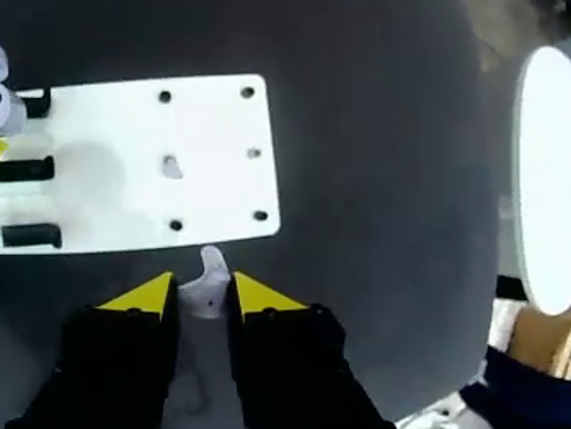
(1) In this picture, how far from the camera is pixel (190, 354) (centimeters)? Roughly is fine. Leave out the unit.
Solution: 33
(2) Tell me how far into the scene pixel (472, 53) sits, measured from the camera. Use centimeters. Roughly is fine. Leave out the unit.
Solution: 43
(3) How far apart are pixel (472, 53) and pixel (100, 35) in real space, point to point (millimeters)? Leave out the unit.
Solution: 509
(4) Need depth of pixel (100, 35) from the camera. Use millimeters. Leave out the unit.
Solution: 268
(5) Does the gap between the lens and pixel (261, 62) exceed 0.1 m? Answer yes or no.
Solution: yes
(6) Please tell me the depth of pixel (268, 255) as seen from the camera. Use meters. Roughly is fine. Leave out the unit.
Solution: 0.34
